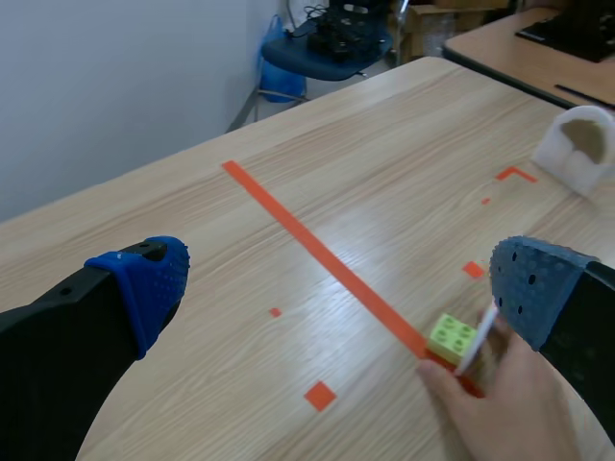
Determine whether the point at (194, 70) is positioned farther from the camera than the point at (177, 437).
yes
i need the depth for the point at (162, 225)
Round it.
45 centimetres
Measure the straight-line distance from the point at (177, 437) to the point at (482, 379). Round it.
26 centimetres
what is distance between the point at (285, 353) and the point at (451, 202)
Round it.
29 centimetres
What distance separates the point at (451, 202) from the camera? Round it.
49 centimetres
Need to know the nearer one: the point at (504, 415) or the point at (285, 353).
the point at (504, 415)
